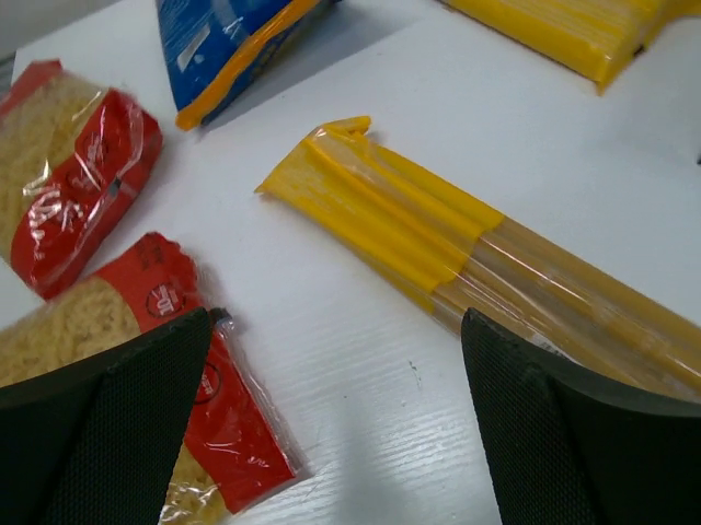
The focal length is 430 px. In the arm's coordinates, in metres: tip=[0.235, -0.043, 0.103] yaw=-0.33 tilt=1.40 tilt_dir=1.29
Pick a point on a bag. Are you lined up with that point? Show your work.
Bag: at (79, 142)
Going straight down, the gripper lands at: (383, 380)
Error right in the picture: about -0.205 m
Error up in the picture: about 0.166 m
Picture right, in the arm's axes = (cos(yaw), sin(yaw)) = (cos(-0.33), sin(-0.33)) = (0.946, -0.324)
Picture up, in the arm's axes = (-sin(yaw), cos(yaw)) = (0.324, 0.946)
Move = error right * picture right + error up * picture up = -0.205 * (0.946, -0.324) + 0.166 * (0.324, 0.946) = (-0.140, 0.223) m
Goal = tip + move = (0.235, -0.043) + (-0.140, 0.223) = (0.095, 0.180) m
Distance to move = sqrt((-0.140)^2 + 0.223^2) = 0.263 m
Lined up (within 0.02 m)? 0.263 >= 0.02, so no
